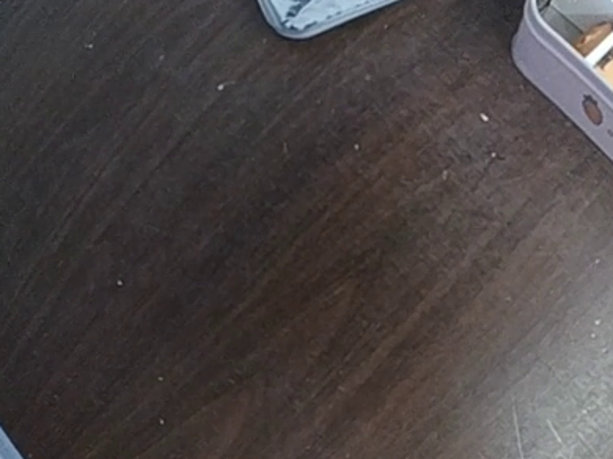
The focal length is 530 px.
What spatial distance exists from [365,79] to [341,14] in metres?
0.041

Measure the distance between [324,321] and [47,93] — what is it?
24.7 centimetres

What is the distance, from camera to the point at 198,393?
0.290 m

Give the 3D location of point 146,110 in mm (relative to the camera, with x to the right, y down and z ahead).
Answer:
(-100, -74, 316)

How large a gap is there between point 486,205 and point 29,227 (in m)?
0.289

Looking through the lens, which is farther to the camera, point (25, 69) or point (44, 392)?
point (25, 69)

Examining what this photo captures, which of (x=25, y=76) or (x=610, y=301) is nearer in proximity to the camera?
(x=610, y=301)

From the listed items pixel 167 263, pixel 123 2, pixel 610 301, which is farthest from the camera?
pixel 123 2

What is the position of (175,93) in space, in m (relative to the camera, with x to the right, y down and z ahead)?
(-0.081, -0.083, 0.313)

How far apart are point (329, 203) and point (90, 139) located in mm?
164

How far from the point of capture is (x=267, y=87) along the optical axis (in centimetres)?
30.0

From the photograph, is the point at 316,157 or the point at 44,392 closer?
the point at 316,157

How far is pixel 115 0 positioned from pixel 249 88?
13.1 centimetres

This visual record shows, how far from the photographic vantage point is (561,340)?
0.823ft

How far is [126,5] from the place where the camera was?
0.330 metres

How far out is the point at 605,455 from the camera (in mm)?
238

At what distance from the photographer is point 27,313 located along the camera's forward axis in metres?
0.321

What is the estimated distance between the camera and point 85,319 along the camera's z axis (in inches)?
12.22

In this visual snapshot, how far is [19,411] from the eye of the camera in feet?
1.040

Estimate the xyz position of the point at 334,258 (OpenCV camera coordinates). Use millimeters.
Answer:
(15, 15, 281)

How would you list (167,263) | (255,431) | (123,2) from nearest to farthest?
(255,431), (167,263), (123,2)

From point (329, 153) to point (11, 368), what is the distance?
0.257 m

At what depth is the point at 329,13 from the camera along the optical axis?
0.961 ft
